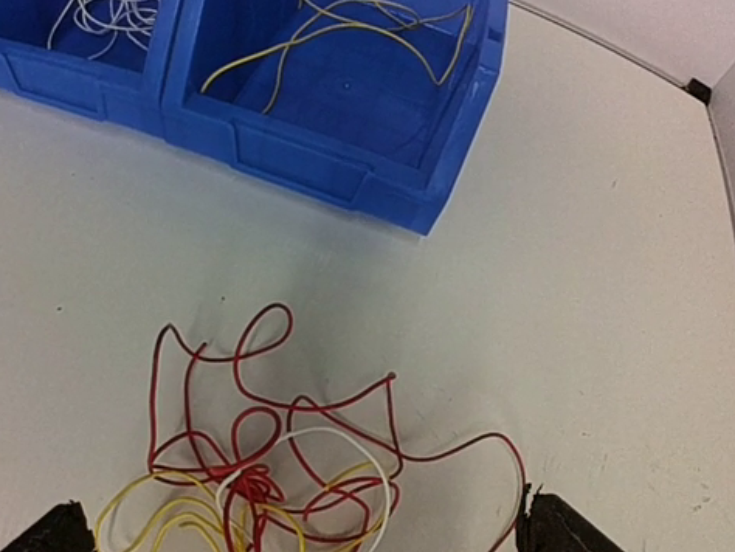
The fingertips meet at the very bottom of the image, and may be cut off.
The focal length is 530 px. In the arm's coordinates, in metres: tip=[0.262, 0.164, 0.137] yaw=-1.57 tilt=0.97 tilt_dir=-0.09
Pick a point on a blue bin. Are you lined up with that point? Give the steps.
Blue bin: at (287, 151)
Spot straight below the gripper: (263, 537)
Gap right in the image ≈ 0.005 m
Gap up in the image ≈ 0.177 m
Image right, in the arm's axes = (cos(yaw), sin(yaw)) = (cos(-1.57), sin(-1.57)) = (0.001, -1.000)
Image up, in the arm's axes = (-sin(yaw), cos(yaw)) = (1.000, 0.001)
Move = gap right × image right + gap up × image up = 0.005 × (0.001, -1.000) + 0.177 × (1.000, 0.001) = (0.177, -0.005) m
Target = tip + move = (0.262, 0.164) + (0.177, -0.005) = (0.439, 0.159) m
Length of the move = √(0.177² + (-0.005)²) = 0.177 m
Lined up (within 0.02 m)? 0.177 ≥ 0.02, so no
